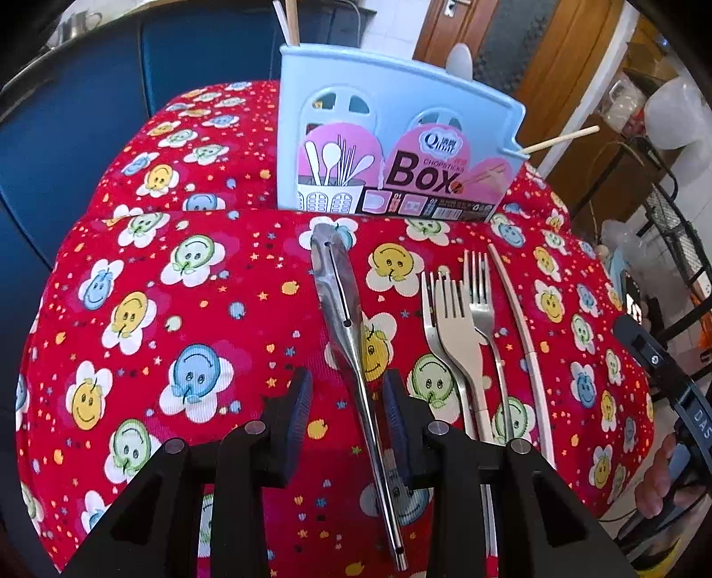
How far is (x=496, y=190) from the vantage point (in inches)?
7.33

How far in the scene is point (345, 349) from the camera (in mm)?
127

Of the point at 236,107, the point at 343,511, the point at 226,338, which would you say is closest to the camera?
the point at 343,511

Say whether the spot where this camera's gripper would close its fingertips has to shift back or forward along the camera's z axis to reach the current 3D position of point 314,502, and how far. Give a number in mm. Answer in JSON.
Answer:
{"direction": "back", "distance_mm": 33}

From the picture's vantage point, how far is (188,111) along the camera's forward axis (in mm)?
236

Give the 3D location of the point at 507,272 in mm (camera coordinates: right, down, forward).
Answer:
(119, -24, 183)

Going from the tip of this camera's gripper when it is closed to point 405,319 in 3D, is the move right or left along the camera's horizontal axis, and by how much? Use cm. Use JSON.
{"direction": "right", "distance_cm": 3.1}

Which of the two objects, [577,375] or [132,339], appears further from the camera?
[577,375]

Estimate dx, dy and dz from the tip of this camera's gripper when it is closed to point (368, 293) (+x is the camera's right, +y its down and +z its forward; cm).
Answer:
(1.0, -4.1, 2.1)

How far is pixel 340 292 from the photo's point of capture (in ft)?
0.451

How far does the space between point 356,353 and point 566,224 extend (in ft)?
1.226

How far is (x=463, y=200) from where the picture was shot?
0.621 feet

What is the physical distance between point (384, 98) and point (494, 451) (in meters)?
0.166

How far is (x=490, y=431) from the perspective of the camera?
118 millimetres

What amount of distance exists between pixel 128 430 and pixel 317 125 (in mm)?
191

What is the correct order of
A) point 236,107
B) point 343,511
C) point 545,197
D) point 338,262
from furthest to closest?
point 545,197, point 236,107, point 338,262, point 343,511

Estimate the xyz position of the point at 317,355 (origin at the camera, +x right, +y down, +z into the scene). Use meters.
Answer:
(-0.016, 0.025, 0.132)

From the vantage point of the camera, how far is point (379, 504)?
0.097 meters

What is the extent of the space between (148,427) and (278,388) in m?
0.072

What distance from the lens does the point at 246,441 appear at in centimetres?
6.9

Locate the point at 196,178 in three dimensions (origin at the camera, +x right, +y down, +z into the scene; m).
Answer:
(-0.128, -0.105, 0.187)

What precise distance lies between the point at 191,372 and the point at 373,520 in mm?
110

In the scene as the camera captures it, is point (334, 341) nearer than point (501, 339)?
Yes

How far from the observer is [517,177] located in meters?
0.280

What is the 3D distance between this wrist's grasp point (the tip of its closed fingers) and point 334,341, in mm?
19

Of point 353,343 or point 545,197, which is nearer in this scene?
point 353,343
